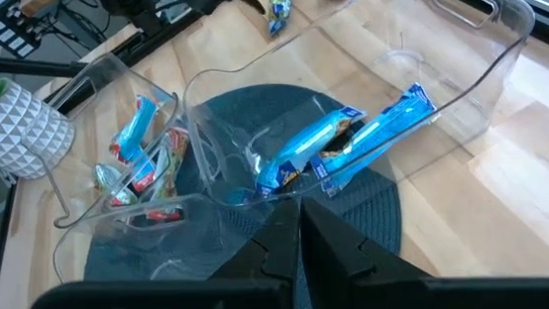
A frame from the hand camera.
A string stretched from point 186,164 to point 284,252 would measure 360 mm.
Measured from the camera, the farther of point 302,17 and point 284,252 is point 302,17.
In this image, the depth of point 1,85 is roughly 488 mm.
